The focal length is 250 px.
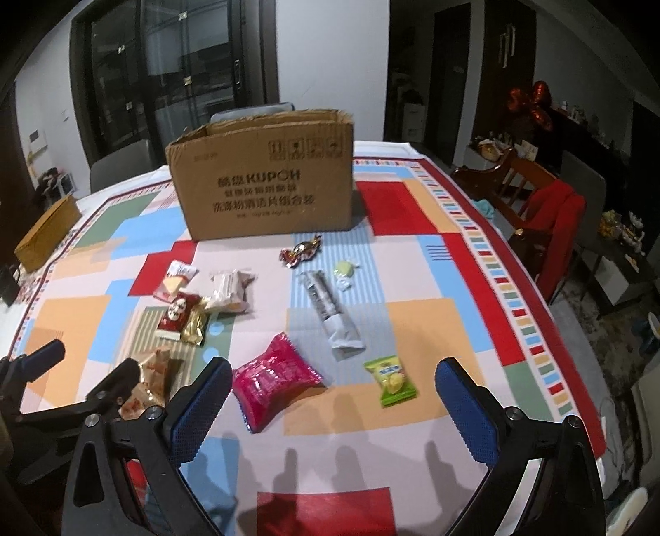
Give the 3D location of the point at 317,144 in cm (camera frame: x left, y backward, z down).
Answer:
(1.8, -25.0, -15.4)

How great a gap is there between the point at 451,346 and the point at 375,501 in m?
0.16

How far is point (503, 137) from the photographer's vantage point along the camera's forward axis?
5.907 feet

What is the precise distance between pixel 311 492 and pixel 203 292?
0.786ft

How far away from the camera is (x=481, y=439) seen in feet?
0.21

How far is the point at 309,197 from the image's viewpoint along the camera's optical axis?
0.982 feet

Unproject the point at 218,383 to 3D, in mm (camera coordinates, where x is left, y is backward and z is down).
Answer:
(48, -92, 41)

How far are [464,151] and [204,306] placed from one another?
2777mm

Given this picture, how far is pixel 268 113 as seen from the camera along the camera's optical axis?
0.82 meters

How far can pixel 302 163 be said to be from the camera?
0.27 m

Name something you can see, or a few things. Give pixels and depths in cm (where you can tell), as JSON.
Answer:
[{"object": "red jacket", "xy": [553, 223]}, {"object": "silver stick pack", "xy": [330, 313], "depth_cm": 23.7}, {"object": "small green packet", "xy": [390, 382], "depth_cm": 19.1}, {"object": "pink packet", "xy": [274, 379], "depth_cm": 17.9}, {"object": "open cardboard box", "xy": [264, 185], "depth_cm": 28.2}]

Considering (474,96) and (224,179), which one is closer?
(224,179)

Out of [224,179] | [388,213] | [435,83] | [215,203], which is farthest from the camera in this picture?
[435,83]

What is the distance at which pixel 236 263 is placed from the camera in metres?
0.31

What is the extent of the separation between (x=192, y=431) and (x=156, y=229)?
43.8 centimetres

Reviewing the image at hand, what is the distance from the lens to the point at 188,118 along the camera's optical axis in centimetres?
118.2

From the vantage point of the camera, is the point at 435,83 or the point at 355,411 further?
the point at 435,83

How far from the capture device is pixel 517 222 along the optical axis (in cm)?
60.5
